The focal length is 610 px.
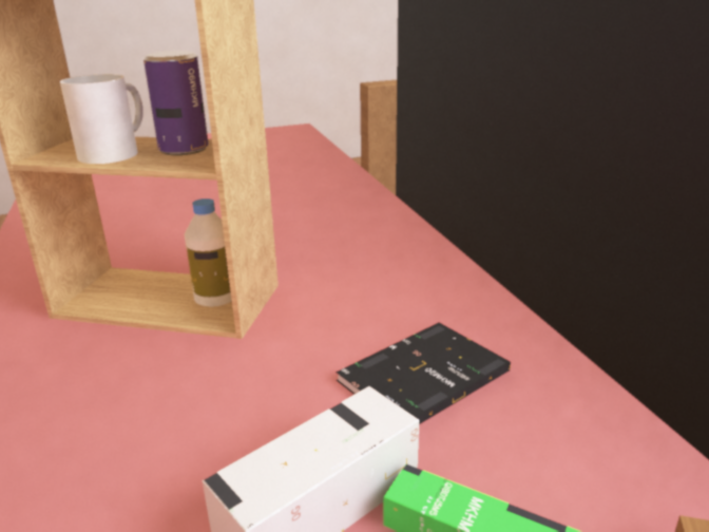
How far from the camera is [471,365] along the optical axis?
72.5cm

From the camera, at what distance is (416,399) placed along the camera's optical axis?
26.41 inches

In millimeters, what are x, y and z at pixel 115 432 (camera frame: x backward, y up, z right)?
(-649, -179, -257)

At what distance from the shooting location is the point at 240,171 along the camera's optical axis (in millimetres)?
760

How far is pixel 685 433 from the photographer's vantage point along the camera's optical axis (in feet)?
3.369

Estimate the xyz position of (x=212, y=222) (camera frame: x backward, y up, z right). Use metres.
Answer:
(-0.835, 0.060, -0.196)

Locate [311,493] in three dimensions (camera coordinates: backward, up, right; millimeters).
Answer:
(-484, -181, -34)

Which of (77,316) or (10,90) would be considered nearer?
(10,90)

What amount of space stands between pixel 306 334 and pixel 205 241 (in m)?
0.188

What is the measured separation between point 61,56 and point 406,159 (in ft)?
4.209

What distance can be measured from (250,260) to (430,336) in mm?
260

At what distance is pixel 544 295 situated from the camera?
135.4 centimetres

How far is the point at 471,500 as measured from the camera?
51.5 cm

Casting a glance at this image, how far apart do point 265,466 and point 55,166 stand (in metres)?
0.486

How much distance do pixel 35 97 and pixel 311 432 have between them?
0.591 meters

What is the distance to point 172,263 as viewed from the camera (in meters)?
1.022

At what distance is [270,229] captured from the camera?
0.889 meters

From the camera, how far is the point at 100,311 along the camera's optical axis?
86.6 cm

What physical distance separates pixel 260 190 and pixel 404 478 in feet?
1.477
